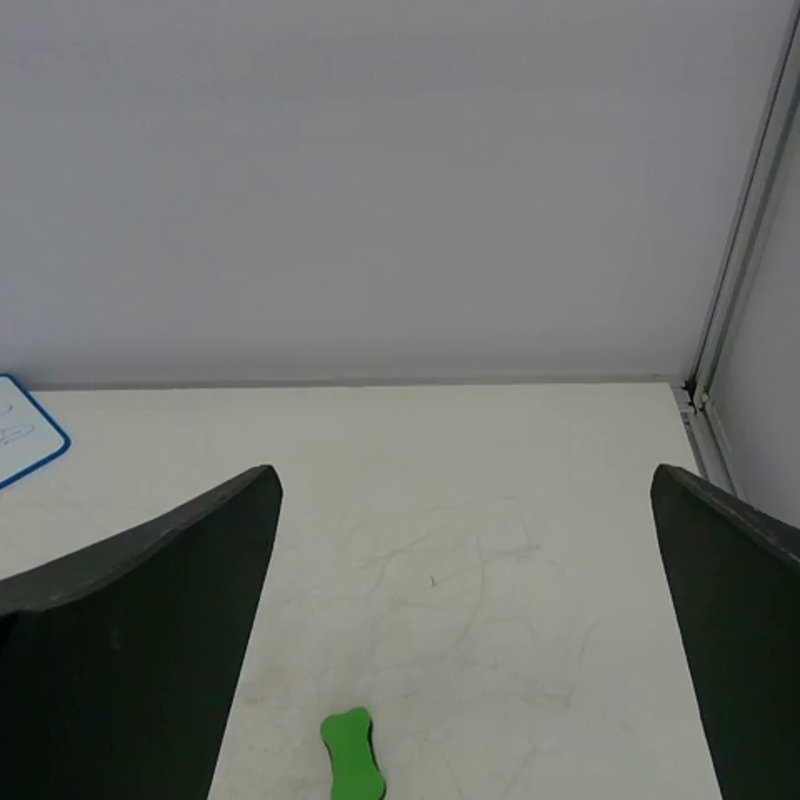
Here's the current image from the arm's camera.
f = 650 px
Input: In this image, is the small green bone-shaped block less than 20 cm from the tips of the fingers?
a) No
b) Yes
Output: a
